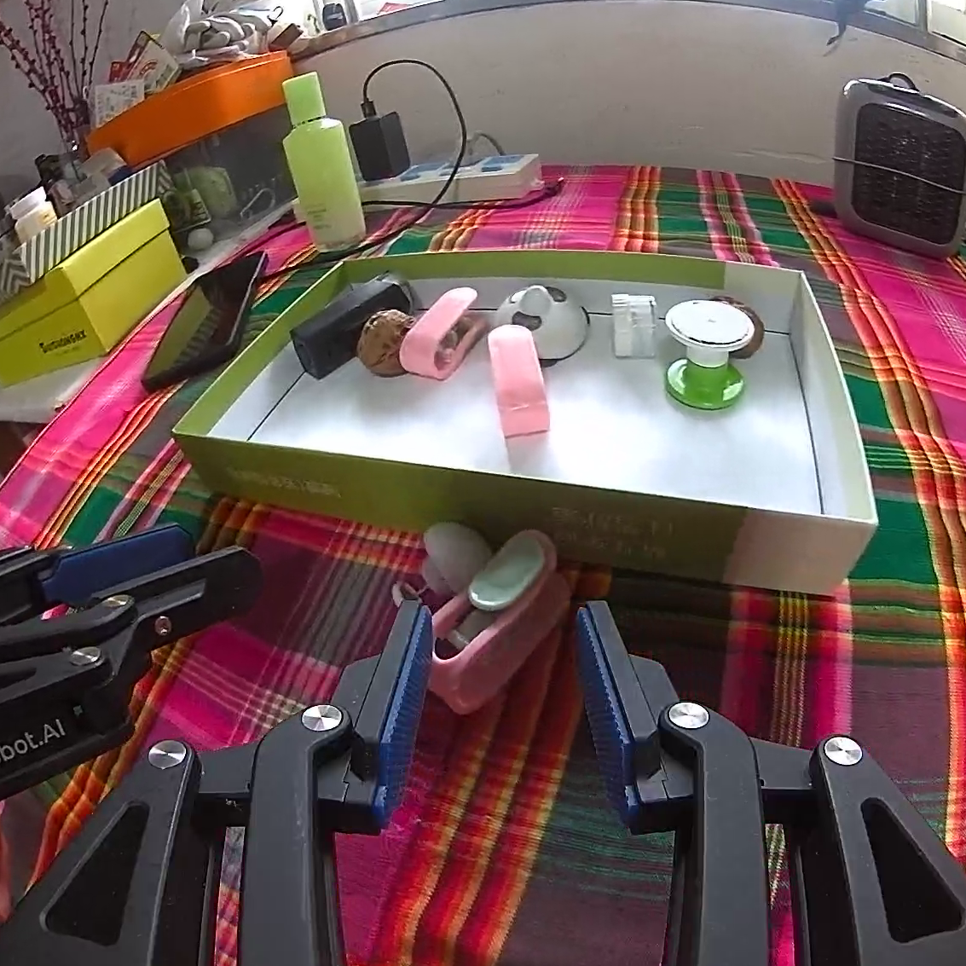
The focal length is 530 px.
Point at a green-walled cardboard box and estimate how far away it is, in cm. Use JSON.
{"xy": [746, 519], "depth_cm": 12.0}
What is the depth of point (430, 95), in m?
0.511
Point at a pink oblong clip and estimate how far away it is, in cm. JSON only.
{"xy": [428, 354], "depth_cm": 21.7}
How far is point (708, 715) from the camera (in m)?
0.078
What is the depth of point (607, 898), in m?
0.093
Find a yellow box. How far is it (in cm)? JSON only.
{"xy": [78, 312], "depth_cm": 33.1}
